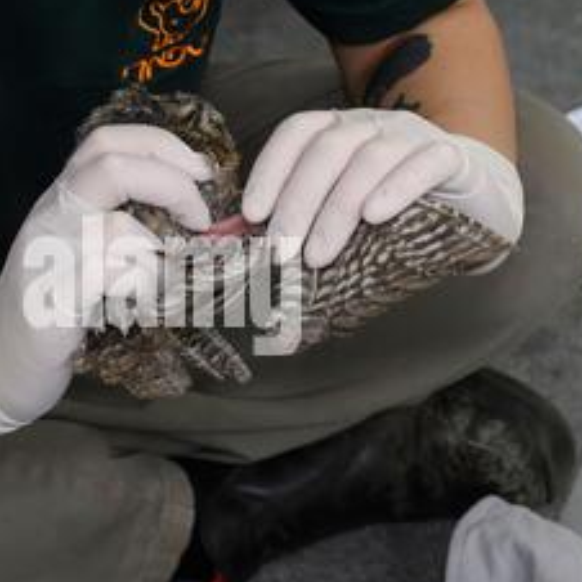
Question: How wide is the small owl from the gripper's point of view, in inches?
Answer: 5.6

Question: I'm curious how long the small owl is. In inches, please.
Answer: 8.8

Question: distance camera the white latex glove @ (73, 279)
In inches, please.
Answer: 37.8

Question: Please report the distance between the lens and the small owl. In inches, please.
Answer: 38.7

